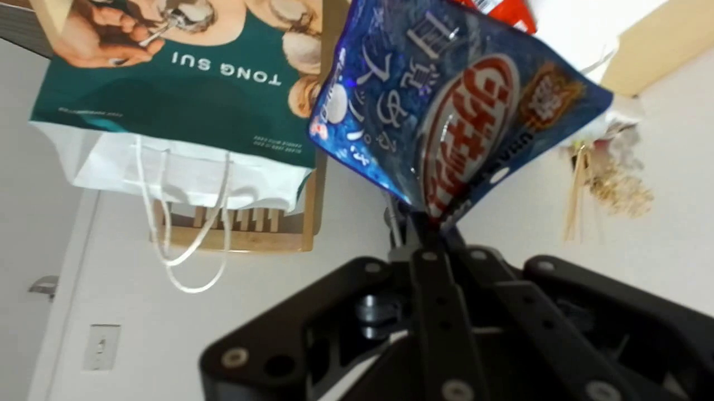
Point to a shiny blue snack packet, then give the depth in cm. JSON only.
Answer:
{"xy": [390, 105], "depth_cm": 14.1}

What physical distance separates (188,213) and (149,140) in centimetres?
104.2

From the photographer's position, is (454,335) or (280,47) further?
(280,47)

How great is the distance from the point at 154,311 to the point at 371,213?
2.590 feet

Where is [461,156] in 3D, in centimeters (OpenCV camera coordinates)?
(3.3, -1.5, 13.5)

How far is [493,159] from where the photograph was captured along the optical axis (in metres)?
0.132

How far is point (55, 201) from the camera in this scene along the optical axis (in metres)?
1.704

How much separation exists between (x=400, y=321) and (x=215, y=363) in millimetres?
60

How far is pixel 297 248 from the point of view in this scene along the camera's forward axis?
1.372 m

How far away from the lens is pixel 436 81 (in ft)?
0.430

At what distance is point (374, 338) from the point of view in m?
0.123

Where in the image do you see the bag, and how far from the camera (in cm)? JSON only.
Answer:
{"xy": [223, 119], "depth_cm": 34.8}

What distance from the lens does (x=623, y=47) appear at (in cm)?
61.8

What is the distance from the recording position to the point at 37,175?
5.538ft

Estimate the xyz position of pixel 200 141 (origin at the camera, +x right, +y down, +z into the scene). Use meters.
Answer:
(-0.129, -0.049, 0.332)

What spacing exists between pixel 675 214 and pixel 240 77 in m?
0.690

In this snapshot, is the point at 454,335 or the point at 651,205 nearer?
the point at 454,335

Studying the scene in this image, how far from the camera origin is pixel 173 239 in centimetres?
129.5
